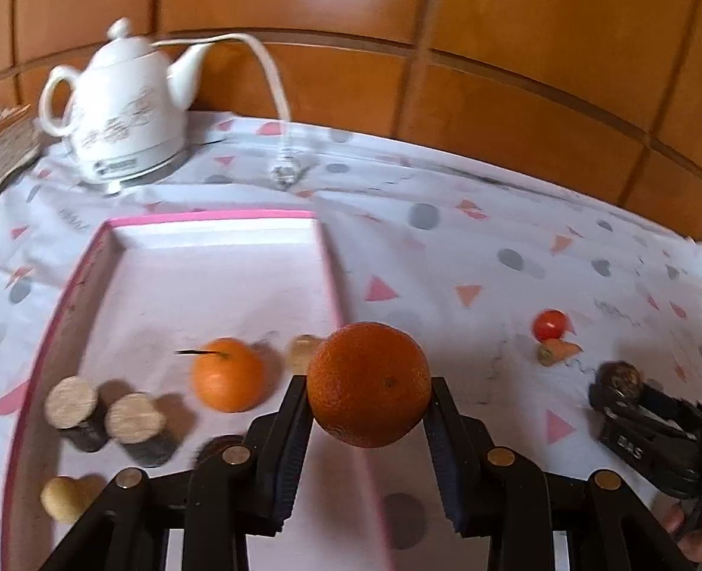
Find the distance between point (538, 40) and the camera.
around 340 mm

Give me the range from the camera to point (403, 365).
around 99 mm

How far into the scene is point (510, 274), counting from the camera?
around 330 mm

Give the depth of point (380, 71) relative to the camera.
around 408 mm

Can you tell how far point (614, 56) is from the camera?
around 323 mm

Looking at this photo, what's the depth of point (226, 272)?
around 265 mm

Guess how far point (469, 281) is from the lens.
around 311 mm

